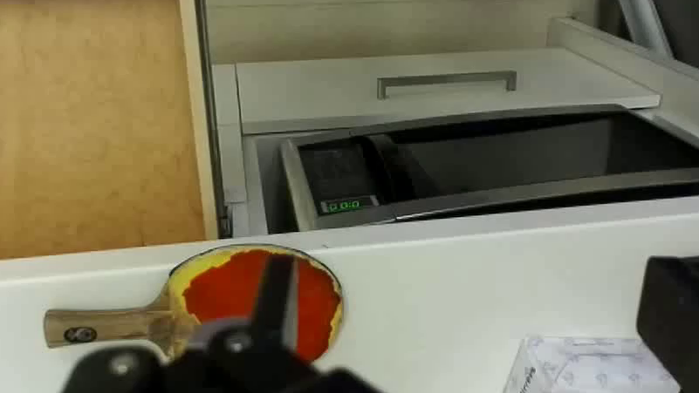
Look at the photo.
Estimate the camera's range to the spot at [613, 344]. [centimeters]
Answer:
I'd estimate 67.8cm.
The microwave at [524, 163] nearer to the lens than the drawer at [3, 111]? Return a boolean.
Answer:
False
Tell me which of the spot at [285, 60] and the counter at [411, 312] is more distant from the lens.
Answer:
the spot at [285, 60]
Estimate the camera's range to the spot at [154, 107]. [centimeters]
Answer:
Roughly 65.4cm from the viewpoint.
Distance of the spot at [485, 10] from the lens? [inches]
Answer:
Roughly 55.0in.
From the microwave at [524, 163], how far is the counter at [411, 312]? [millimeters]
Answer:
They're about 312mm apart.
